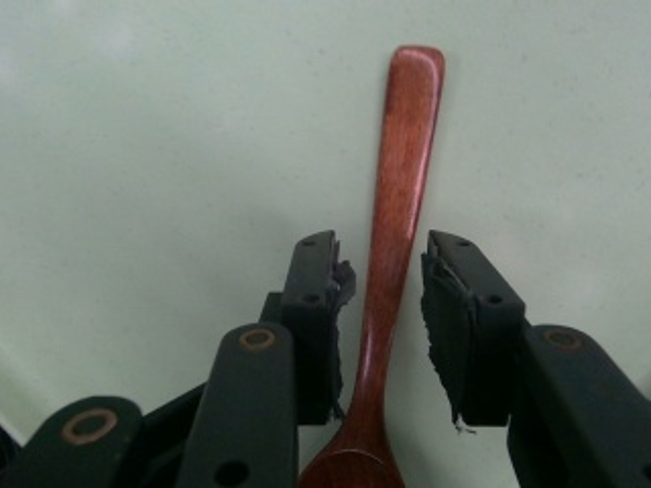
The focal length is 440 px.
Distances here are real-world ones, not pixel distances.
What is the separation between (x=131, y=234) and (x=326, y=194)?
69mm

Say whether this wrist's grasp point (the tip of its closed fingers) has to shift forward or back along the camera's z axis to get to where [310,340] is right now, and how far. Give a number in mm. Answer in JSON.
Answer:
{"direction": "back", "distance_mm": 35}

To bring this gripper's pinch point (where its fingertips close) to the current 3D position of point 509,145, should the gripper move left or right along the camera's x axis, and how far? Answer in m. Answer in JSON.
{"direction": "right", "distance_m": 0.040}

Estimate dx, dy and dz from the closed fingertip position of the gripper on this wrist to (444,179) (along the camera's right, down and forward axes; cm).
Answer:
(2.2, -2.6, 1.9)

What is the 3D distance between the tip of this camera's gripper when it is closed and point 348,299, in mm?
27

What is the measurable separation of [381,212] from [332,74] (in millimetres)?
45

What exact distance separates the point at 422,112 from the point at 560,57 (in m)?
0.042

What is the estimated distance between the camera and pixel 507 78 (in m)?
0.125

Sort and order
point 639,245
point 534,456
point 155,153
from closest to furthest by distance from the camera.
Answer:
point 534,456 → point 639,245 → point 155,153

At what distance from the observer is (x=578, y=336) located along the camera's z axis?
0.070 m

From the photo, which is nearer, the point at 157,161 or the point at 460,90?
the point at 460,90

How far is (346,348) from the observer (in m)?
0.139

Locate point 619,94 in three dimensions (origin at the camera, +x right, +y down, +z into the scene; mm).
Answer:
(83, -42, 120)

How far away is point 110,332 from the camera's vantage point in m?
0.157

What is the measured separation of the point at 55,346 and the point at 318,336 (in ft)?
0.425

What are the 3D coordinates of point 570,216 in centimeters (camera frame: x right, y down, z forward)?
(7.1, -0.8, 12.4)

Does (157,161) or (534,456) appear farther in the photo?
(157,161)

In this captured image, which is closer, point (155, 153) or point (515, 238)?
point (515, 238)

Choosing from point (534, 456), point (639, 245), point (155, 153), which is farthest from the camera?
point (155, 153)

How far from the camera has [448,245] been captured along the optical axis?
3.73 inches

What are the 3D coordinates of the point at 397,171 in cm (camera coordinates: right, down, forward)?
(2.1, -2.1, 13.0)

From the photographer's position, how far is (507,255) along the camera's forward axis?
0.128 metres

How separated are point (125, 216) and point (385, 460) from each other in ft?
0.383

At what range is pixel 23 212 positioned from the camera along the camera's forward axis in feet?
0.530

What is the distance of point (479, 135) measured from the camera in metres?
0.128

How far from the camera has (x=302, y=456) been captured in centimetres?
13.4

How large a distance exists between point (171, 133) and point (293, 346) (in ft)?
0.329
